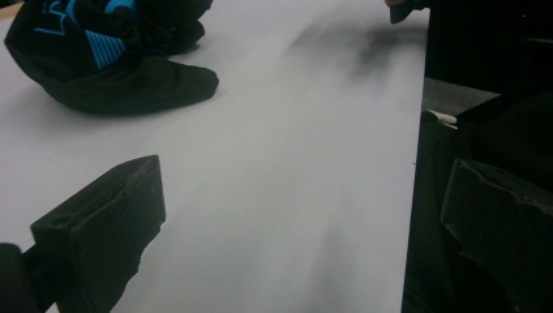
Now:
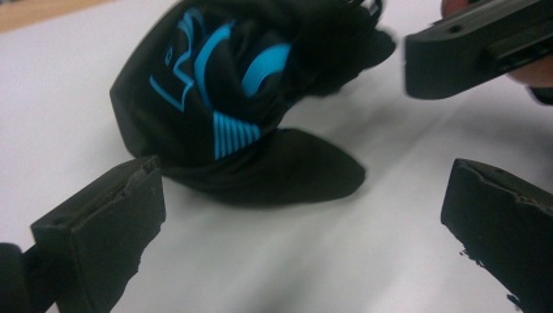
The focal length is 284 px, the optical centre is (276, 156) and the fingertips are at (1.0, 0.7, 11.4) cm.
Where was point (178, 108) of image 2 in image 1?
[59, 35]
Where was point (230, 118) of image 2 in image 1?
[98, 32]
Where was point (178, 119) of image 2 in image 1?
[62, 44]
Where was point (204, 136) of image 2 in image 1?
[84, 50]
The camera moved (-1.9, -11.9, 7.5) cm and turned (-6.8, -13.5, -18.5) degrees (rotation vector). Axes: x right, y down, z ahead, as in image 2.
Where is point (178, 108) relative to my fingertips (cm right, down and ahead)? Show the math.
In image 1: (59, 35)
Lens distortion: small
Corrected for the turn = (59, 35) rotated by (6.8, 13.5, 18.5) degrees = (188, -39)
Disparity in y = -39 − 108 = -147 px
Pixels from centre = -39 − 156 = -195 px
Depth = (focal length × move down − pixels from centre × move ahead) / disparity = (284 × (-11.9) − (-195) × 7.5) / (-147) = (-3379.6 − (-1462.5)) / (-147) = -1917.1 / (-147) = 13.0 cm
Right of the camera = (x − centre x) × depth / focal length = (178 − 276) × 13.0 / 284 = -4.5 cm
Down from the camera = (y − centre y) × depth / focal length = (108 − 156) × 13.0 / 284 = -2.2 cm
From the fingertips = (right, down, depth) − fingertips = (-4.5, -2.2, 13.0) − (1.0, 0.7, 11.4) = (-5.5, -2.9, 1.6) cm
Is that point where the fingertips would close? no
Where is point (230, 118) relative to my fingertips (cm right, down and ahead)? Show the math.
In image 1: (98, 32)
Lens distortion: small
Corrected for the turn = (98, 32) rotated by (6.8, 13.5, 18.5) degrees = (221, -35)
Disparity in y = -35 − 118 = -153 px
Pixels from centre = -35 − 156 = -191 px
Depth = (focal length × move down − pixels from centre × move ahead) / disparity = (284 × (-11.9) − (-191) × 7.5) / (-153) = (-3379.6 − (-1432.5)) / (-153) = -1947.1 / (-153) = 12.7 cm
Right of the camera = (x − centre x) × depth / focal length = (230 − 276) × 12.7 / 284 = -2.1 cm
Down from the camera = (y − centre y) × depth / focal length = (118 − 156) × 12.7 / 284 = -1.7 cm
From the fingertips = (right, down, depth) − fingertips = (-2.1, -1.7, 12.7) − (1.0, 0.7, 11.4) = (-3.1, -2.4, 1.3) cm
Is that point where the fingertips would close? no
